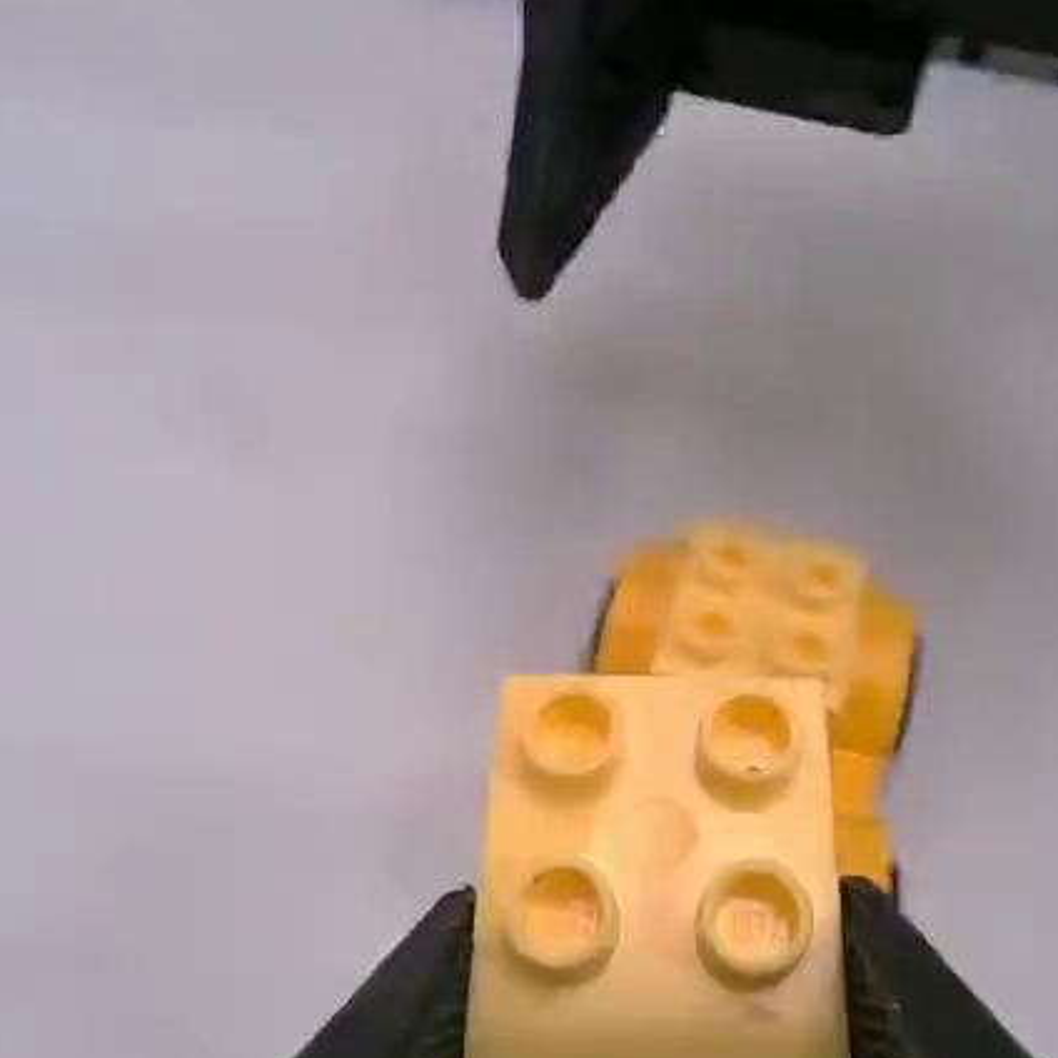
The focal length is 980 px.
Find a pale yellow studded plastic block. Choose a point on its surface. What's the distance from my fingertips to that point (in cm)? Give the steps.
Where the fingertips would meet: pixel (660, 937), depth ~ 9.5 cm
Pale yellow studded plastic block: pixel (660, 979), depth ~ 8.1 cm
Forward = object depth - fingertip depth = 8.1 - 9.5 = -1.4 cm
Right of the fingertips ~ 0.0 cm
Down from the fingertips ~ -0.1 cm
Total distance = sqrt(forward**2 + right**2 + down**2) = sqrt((-1.4)**2 + 0.0**2 + (-0.1)**2) = 1.4 cm
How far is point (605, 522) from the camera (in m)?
0.233
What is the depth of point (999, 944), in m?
0.174
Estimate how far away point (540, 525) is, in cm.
23.1
